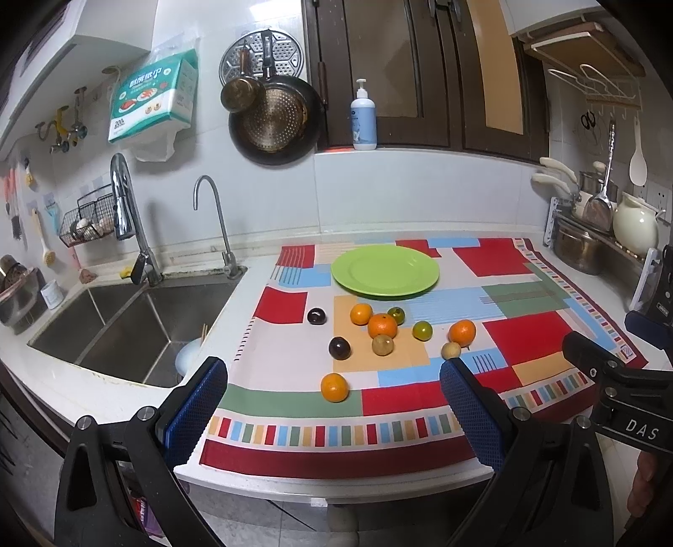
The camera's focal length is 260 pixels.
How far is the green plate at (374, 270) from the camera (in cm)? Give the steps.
Real span ≈ 21.6 cm
Opposite edges: (331, 270), (438, 270)
Apparent span = 438 - 331 = 107 px
Depth = focal length × real span / apparent span = 260 × 21.6 / 107 = 52.5 cm
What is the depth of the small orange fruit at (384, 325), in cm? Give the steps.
Real span ≈ 4.1 cm
Opposite edges: (367, 326), (397, 325)
Apparent span = √((397 - 367)² + (326 - 325)²) = 30 px
Depth = focal length × real span / apparent span = 260 × 4.1 / 30 = 35.5 cm
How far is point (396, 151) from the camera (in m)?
0.543
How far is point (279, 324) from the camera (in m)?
0.403
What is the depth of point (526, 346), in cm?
30.2
